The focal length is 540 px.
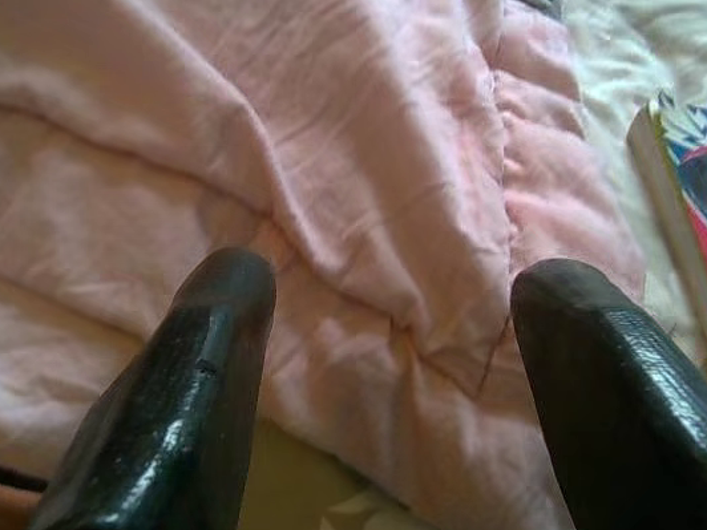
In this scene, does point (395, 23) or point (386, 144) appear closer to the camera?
point (386, 144)

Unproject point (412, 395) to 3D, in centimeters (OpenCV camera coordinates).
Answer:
(1.8, 4.0, 16.3)

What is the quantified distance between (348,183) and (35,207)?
0.322 ft

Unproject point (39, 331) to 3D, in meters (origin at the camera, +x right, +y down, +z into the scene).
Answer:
(-0.092, 0.019, 0.155)

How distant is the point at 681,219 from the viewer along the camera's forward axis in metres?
0.213

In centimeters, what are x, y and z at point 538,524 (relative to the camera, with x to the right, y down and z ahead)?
(5.3, 7.4, 15.3)

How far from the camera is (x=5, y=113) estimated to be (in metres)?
0.168

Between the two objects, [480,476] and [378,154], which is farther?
[378,154]

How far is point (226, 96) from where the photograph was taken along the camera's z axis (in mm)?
173

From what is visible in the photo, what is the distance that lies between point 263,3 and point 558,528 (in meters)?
0.201

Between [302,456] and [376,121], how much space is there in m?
0.115

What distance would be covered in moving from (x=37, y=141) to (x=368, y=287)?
11.5 cm

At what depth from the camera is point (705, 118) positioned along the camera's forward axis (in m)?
0.249

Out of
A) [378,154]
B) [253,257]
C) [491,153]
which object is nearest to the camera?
[253,257]

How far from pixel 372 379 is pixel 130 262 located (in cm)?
8.3

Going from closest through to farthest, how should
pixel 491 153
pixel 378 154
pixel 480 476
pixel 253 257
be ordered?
pixel 253 257 → pixel 480 476 → pixel 378 154 → pixel 491 153

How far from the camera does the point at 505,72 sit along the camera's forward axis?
25.1cm

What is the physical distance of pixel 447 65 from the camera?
0.224 meters

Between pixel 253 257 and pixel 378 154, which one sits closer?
pixel 253 257

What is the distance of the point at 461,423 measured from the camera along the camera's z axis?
159 millimetres

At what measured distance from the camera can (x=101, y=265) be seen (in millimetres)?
162

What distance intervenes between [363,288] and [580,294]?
9.4 centimetres

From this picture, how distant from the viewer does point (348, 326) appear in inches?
6.64
